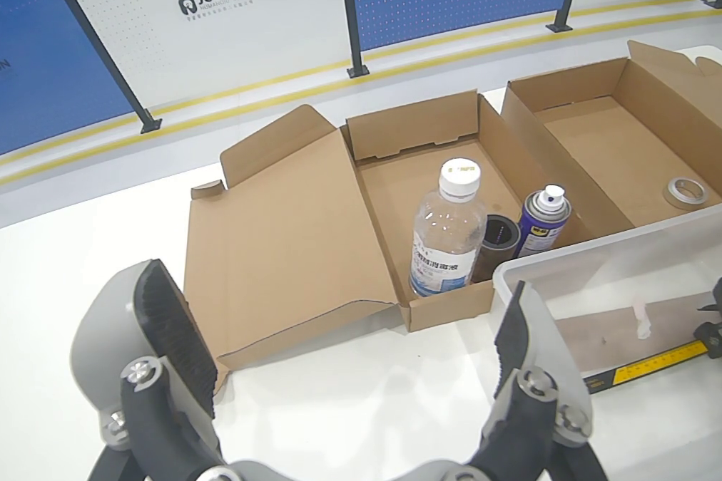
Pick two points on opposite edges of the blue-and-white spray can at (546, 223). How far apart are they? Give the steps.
True size ≈ 3.9 cm
Endpoints: (521, 217), (561, 227)
Size in the image = √((561 - 521)² + (227 - 217)²) = 41 px
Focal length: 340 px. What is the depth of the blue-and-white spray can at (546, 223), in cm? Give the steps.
Distance = focal length × true size / size in the image = 340 × 3.9 / 41 = 32.3 cm
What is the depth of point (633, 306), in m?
0.362
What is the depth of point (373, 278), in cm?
35.1
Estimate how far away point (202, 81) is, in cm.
223.3
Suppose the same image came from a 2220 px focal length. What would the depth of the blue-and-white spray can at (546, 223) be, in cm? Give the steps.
Distance = focal length × true size / size in the image = 2220 × 3.9 / 41 = 211.2 cm
